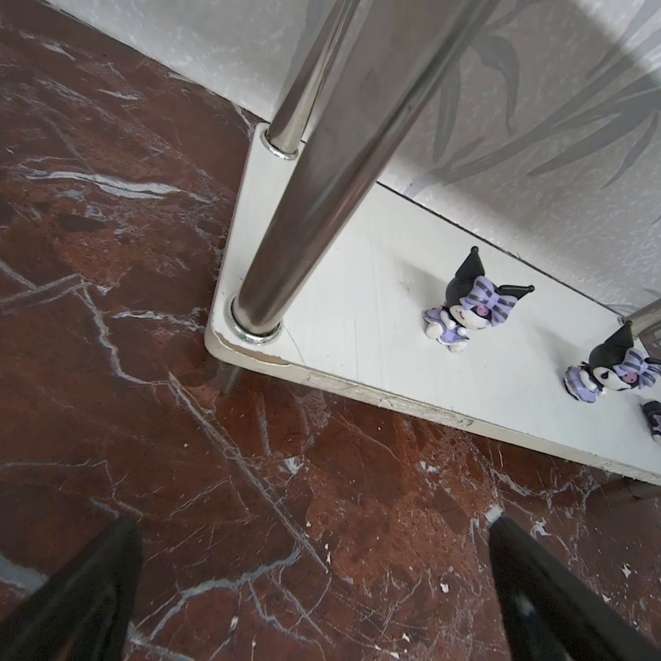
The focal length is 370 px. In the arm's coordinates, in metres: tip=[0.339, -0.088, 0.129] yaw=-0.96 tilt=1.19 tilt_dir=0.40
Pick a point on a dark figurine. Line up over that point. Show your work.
Dark figurine: pixel (477, 306)
Going straight down, the gripper lands at: (197, 592)
Error right in the picture ~ 0.118 m
Error up in the picture ~ 0.132 m
Picture right, in the arm's axes = (cos(yaw), sin(yaw)) = (cos(-0.96), sin(-0.96)) = (0.574, -0.819)
Picture up, in the arm's axes = (-sin(yaw), cos(yaw)) = (0.819, 0.574)
Move = error right * picture right + error up * picture up = 0.118 * (0.574, -0.819) + 0.132 * (0.819, 0.574) = (0.176, -0.021) m
Target = tip + move = (0.339, -0.088) + (0.176, -0.021) = (0.515, -0.109) m
Distance to move = sqrt(0.176**2 + (-0.021)**2) = 0.177 m
Already lined up (within 0.02 m)? 0.177 >= 0.02, so no
